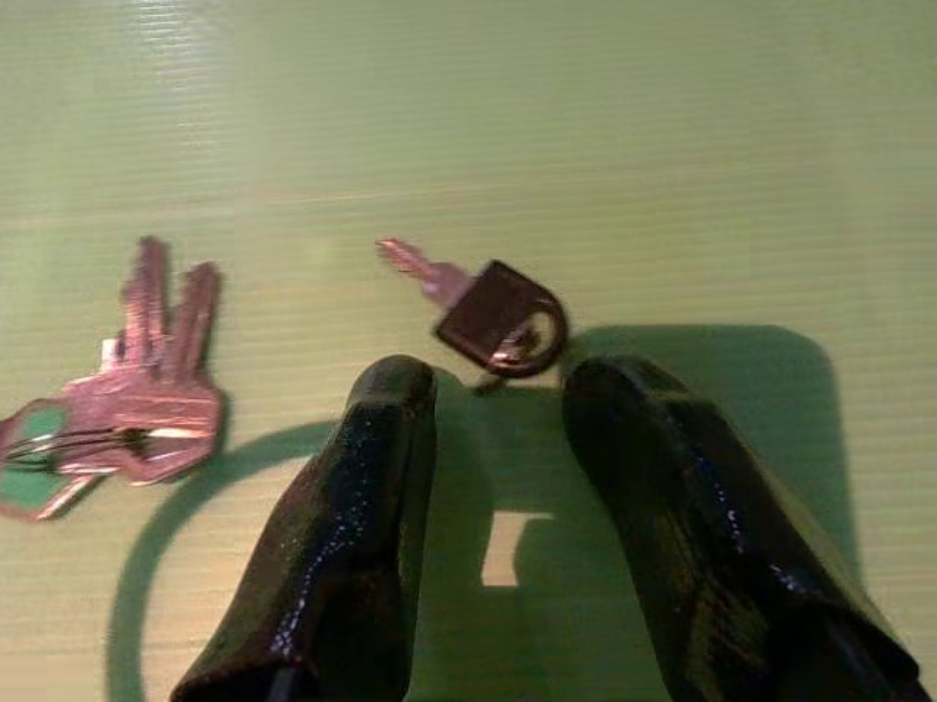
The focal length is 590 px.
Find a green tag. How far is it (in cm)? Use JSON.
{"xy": [25, 484], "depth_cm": 10.7}
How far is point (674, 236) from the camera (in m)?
0.122
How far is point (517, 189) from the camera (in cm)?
12.7
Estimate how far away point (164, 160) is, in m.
0.135
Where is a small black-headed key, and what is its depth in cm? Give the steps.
Position in the image: (498, 313)
Endpoints: (378, 245), (558, 355)
Size in the image = sqrt((558 - 378)**2 + (355 - 245)**2) = 211 px
Physical size ~ 4.4 cm
Distance from the camera = focal length * physical size / size in the image = 590 * 4.4 / 211 = 12.3 cm
